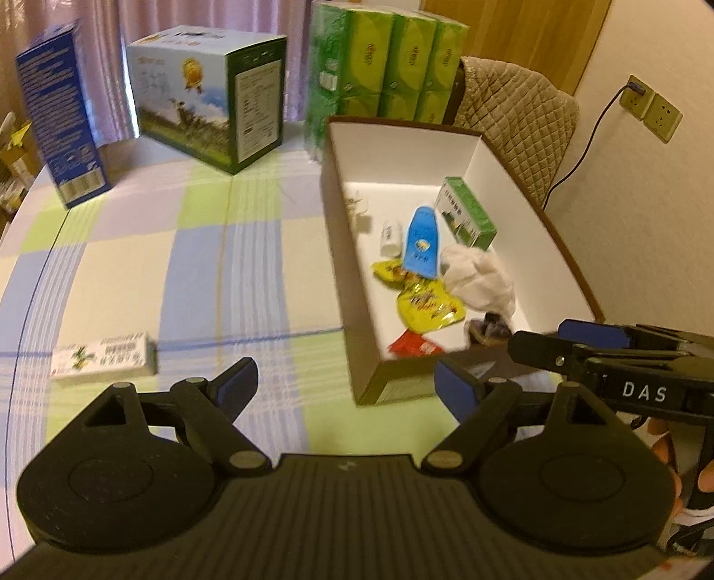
pixel (364,106) camera depth = 16.6 inches
small white carton (x, y) = (104,356)
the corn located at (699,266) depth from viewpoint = no corn in this image
farther of pixel (378,98) and pixel (433,111) = pixel (433,111)
nearer of pixel (378,195) and the open box located at (505,175) = the open box located at (505,175)
